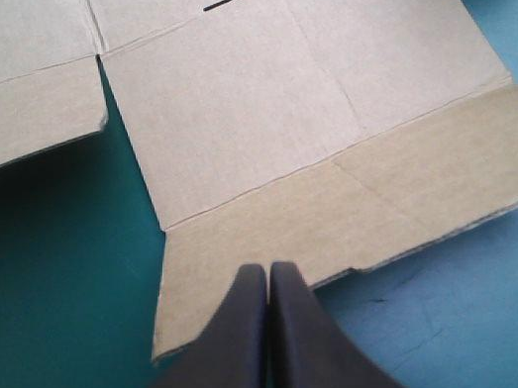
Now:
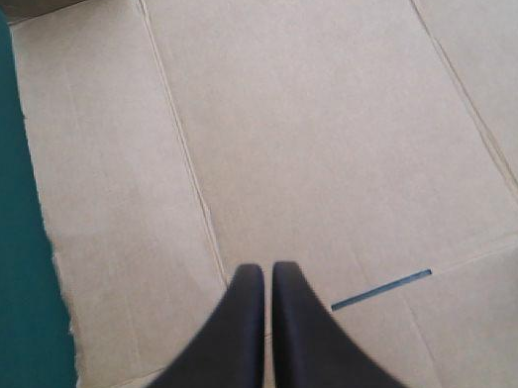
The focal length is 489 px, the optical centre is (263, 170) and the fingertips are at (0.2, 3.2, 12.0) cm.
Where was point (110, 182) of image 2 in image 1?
out of view
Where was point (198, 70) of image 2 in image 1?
out of view
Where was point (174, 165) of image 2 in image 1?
out of view
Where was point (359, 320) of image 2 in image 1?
[232, 15]
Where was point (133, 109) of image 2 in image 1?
out of view
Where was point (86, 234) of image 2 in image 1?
out of view
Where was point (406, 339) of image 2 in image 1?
[280, 26]
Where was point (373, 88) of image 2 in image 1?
out of view
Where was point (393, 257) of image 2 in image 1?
out of view
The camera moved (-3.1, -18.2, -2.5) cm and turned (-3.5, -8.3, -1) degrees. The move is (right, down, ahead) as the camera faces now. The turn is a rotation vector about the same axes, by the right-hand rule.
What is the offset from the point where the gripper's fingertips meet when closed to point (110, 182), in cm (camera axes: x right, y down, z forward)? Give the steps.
In image 1: out of view, so can't triangulate
Estimated depth ≈ 33.3 cm
Right of the camera = (x - centre x) · depth / focal length = (110 - 263) · 33.3 / 489 = -10.4 cm
Down from the camera = (y - centre y) · depth / focal length = (182 - 170) · 33.3 / 489 = 0.8 cm
From the fingertips = (right, down, depth) - fingertips = (-10.4, 0.8, 33.3) - (0.2, 3.2, 12.0) = (-10.6, -2.4, 21.3) cm
Is that point where the fingertips would close? no
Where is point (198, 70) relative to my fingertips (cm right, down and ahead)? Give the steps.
In image 1: out of view, so can't triangulate
Estimated depth ≈ 34.0 cm
Right of the camera = (x - centre x) · depth / focal length = (198 - 263) · 34.0 / 489 = -4.5 cm
Down from the camera = (y - centre y) · depth / focal length = (70 - 170) · 34.0 / 489 = -7.0 cm
From the fingertips = (right, down, depth) - fingertips = (-4.5, -7.0, 34.0) - (0.2, 3.2, 12.0) = (-4.7, -10.2, 22.0) cm
Is that point where the fingertips would close? no
